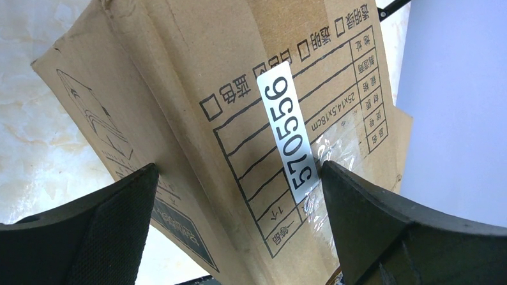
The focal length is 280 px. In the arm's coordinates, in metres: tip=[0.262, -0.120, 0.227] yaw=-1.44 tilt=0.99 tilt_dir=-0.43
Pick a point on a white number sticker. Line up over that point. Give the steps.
White number sticker: at (288, 132)
Spot straight below the gripper: (240, 167)
Offset right in the picture ~ 0.004 m
Offset up in the picture ~ 0.022 m
Picture right, in the arm's axes = (cos(yaw), sin(yaw)) = (cos(-1.44), sin(-1.44)) = (0.130, -0.991)
Picture up, in the arm's axes = (-sin(yaw), cos(yaw)) = (0.991, 0.130)
Move = offset right * picture right + offset up * picture up = 0.004 * (0.130, -0.991) + 0.022 * (0.991, 0.130) = (0.022, -0.001) m
New position = tip + move = (0.262, -0.120) + (0.022, -0.001) = (0.284, -0.121) m
Length of the move = sqrt(0.022**2 + (-0.001)**2) = 0.022 m
Already lined up (within 0.02 m)? 0.022 >= 0.02, so no
